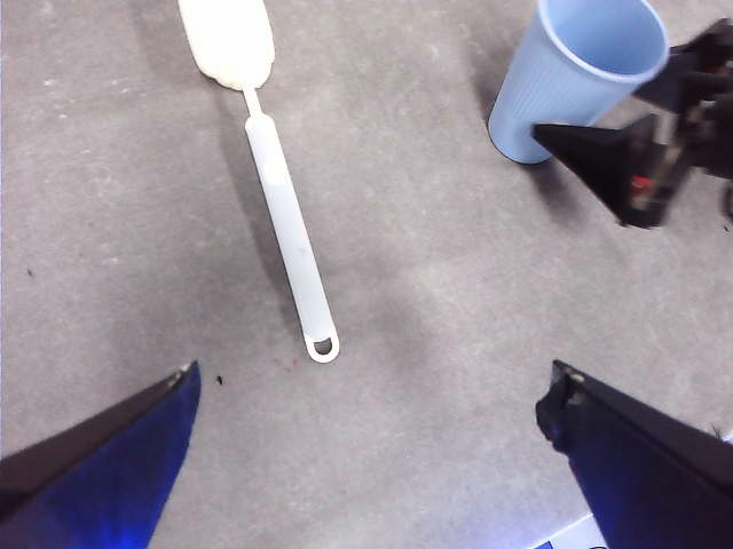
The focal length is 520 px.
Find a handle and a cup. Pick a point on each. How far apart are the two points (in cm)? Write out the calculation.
Handle: pixel (316, 323), depth ~ 30.6 cm
Cup: pixel (574, 88), depth ~ 31.1 cm
Offset across the image ~ 20.7 cm
Depth offset = 31.1 - 30.6 = 0.5 cm
Distance = sqrt(offset across the image**2 + depth offset**2) = sqrt(20.7**2 + 0.5**2) = 20.7 cm
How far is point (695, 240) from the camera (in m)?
0.40
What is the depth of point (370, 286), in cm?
33.2
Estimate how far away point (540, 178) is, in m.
0.39
